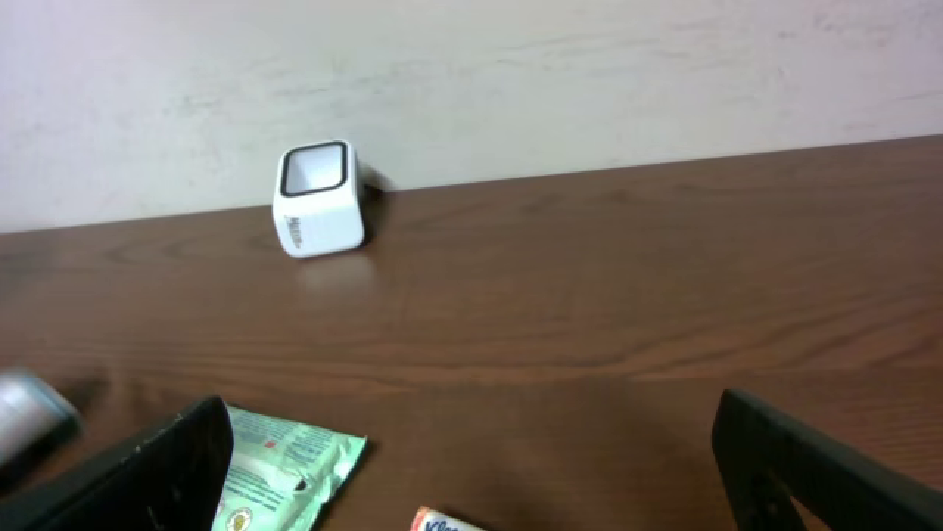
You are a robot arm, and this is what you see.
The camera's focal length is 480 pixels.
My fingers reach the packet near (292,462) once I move 9.6 centimetres left, 13.4 centimetres down and 11.8 centimetres forward.
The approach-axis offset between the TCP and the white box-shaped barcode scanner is 38.1 centimetres.
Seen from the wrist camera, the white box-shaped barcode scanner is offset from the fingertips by 15.2 centimetres left.
